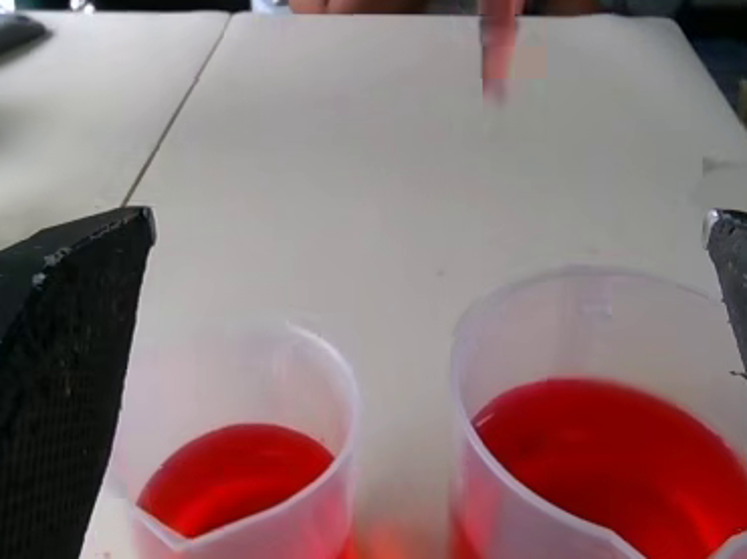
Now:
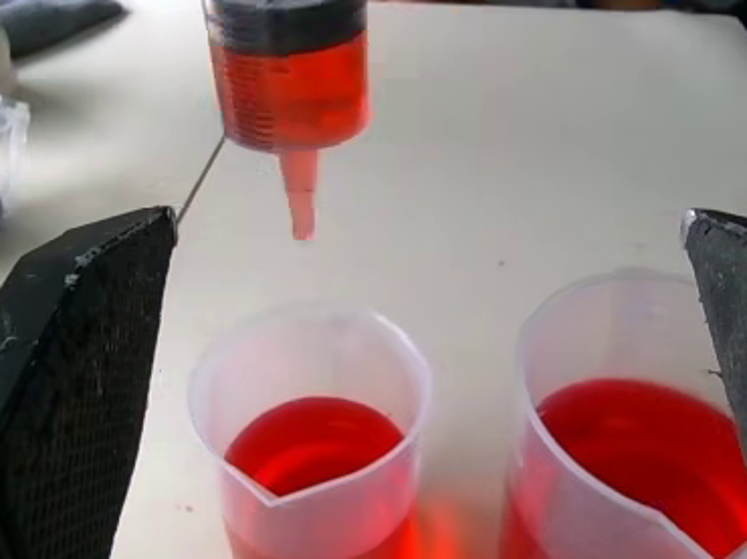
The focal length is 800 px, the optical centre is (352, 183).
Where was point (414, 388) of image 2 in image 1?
[343, 408]
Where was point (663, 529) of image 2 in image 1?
[615, 551]
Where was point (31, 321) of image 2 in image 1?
on the gripper
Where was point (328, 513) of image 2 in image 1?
[249, 554]
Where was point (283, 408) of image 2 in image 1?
[207, 439]
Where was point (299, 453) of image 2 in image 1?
[223, 487]
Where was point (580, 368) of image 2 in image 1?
[524, 376]
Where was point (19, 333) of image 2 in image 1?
on the gripper
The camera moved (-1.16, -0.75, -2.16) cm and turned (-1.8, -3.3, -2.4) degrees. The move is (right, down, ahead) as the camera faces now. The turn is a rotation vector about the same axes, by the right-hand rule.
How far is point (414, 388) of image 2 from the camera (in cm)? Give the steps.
In image 1: (343, 408)
Lens distortion: small
Corrected for the turn = (343, 408) rotated by (1.8, 3.3, 2.4) degrees = (380, 382)
Parallax in x = 380 - 414 = -34 px
Pixels from centre = 380 - 352 = 28 px
Depth = (focal length * move right - pixels from centre * move ahead) / parallax = (800 * (-1.16) - 28 * (-2.16)) / (-34) = (-928 - (-60.48)) / (-34) = -867.52 / (-34) = 25.5 cm
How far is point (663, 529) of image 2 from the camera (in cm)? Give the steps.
In image 1: (615, 551)
Lens distortion: small
Corrected for the turn = (615, 551) rotated by (1.8, 3.3, 2.4) degrees = (648, 540)
Parallax in x = 648 - 663 = -15 px
Pixels from centre = 648 - 352 = 296 px
Depth = (focal length * move right - pixels from centre * move ahead) / parallax = (800 * (-1.16) - 296 * (-2.16)) / (-15) = (-928 - (-639.36)) / (-15) = -288.64 / (-15) = 19.2 cm
